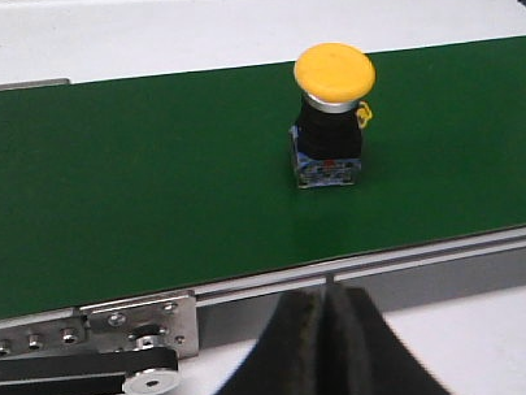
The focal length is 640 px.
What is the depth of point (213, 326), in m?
0.363
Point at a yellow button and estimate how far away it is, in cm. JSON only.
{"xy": [333, 72], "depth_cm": 29.4}
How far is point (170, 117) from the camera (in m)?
0.370
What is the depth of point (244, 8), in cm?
54.4
